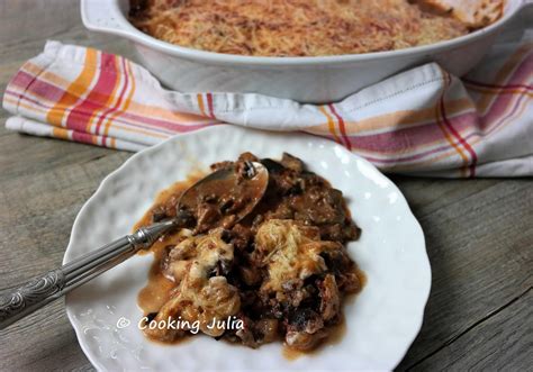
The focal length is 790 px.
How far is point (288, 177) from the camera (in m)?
0.602
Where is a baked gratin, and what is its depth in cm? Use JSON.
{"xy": [256, 263], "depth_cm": 52.3}
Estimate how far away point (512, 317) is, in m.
0.532
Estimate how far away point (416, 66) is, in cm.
64.4
